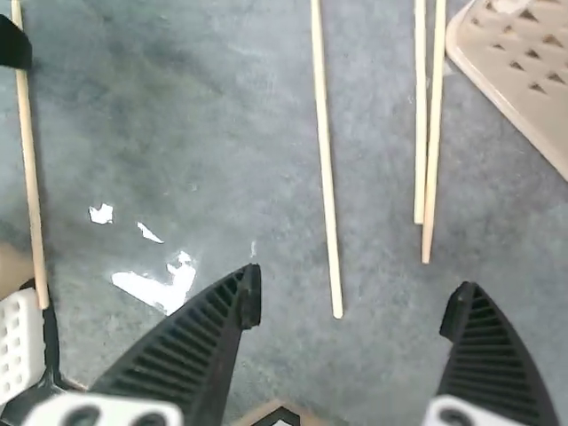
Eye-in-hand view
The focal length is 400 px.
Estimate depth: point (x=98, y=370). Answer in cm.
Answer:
That's 25.2 cm.
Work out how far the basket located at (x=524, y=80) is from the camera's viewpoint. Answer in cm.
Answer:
Roughly 21.2 cm from the viewpoint.
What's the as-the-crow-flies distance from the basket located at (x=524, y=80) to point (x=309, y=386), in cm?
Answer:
I get 21.1 cm.
